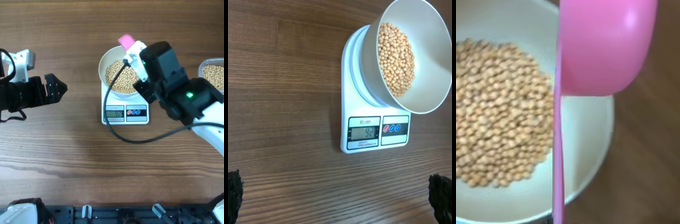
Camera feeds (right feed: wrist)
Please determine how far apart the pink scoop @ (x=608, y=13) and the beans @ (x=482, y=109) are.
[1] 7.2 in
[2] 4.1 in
[1]
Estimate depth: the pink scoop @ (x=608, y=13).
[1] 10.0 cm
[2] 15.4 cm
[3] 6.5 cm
[1]
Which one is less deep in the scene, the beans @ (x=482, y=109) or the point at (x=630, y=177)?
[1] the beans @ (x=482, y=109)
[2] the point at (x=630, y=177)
[1]
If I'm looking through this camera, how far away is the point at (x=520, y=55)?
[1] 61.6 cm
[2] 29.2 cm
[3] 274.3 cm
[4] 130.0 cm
[2]
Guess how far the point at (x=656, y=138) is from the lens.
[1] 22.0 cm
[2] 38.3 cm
[2]
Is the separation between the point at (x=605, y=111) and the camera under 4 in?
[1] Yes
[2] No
[2]
